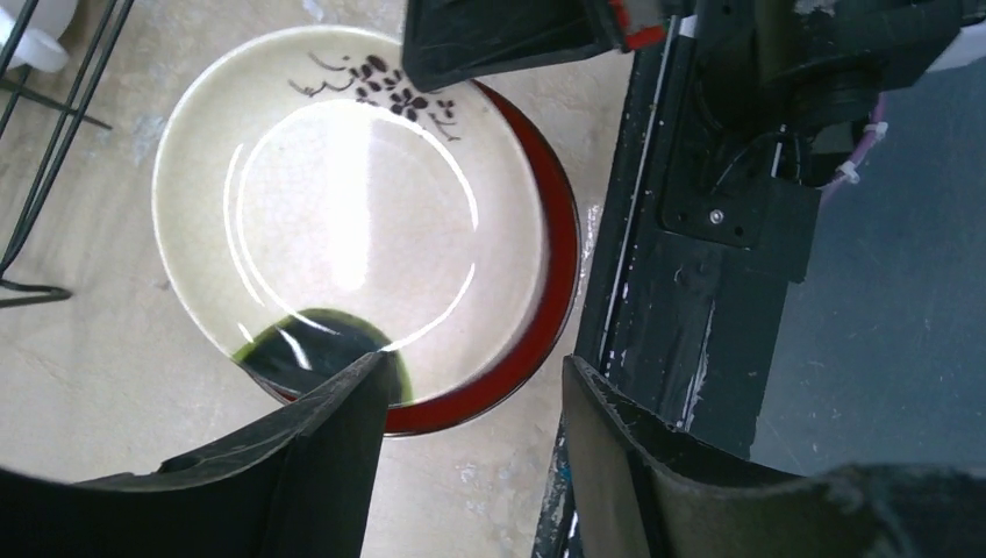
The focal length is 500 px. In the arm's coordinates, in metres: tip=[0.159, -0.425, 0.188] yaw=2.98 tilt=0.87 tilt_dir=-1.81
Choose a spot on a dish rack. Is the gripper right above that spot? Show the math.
Dish rack: at (31, 293)
Spot straight below the gripper: (467, 345)
Offset right in the image ≈ -0.251 m
Offset up in the image ≈ 0.020 m
Image right, in the arm's axes = (cos(yaw), sin(yaw)) = (cos(2.98), sin(2.98)) = (-0.987, 0.161)
Image up, in the arm's axes = (-sin(yaw), cos(yaw)) = (-0.161, -0.987)
Move = offset right × image right + offset up × image up = -0.251 × (-0.987, 0.161) + 0.020 × (-0.161, -0.987) = (0.245, -0.060) m
New position = tip + move = (0.159, -0.425) + (0.245, -0.060) = (0.404, -0.485) m
Length of the move = √(0.245² + (-0.060)²) = 0.252 m
Lined up (within 0.02 m)? 0.252 ≥ 0.02, so no
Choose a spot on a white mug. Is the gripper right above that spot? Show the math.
White mug: at (38, 52)
Spot straight below the gripper: (467, 345)
Offset right in the image ≈ -0.208 m
Offset up in the image ≈ 0.137 m
Image right, in the arm's axes = (cos(yaw), sin(yaw)) = (cos(2.98), sin(2.98)) = (-0.987, 0.161)
Image up, in the arm's axes = (-sin(yaw), cos(yaw)) = (-0.161, -0.987)
Move = offset right × image right + offset up × image up = -0.208 × (-0.987, 0.161) + 0.137 × (-0.161, -0.987) = (0.183, -0.169) m
New position = tip + move = (0.159, -0.425) + (0.183, -0.169) = (0.342, -0.594) m
Length of the move = √(0.183² + (-0.169)²) = 0.249 m
Lined up (within 0.02 m)? 0.249 ≥ 0.02, so no
